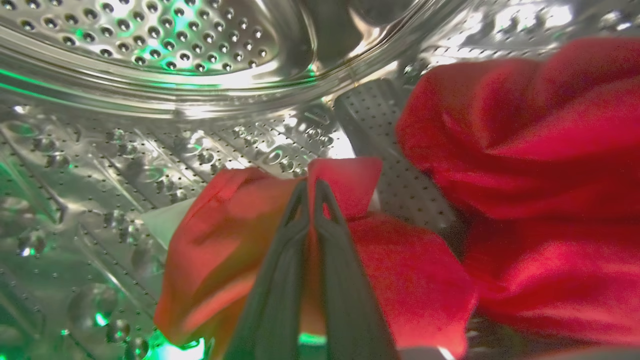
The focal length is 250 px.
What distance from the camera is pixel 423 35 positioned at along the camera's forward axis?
26.5cm

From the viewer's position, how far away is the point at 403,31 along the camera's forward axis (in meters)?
0.266

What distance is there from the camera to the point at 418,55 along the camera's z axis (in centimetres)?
26.8

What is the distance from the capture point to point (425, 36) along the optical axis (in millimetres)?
265

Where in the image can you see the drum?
[150,40]

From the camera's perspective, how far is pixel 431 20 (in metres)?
0.254
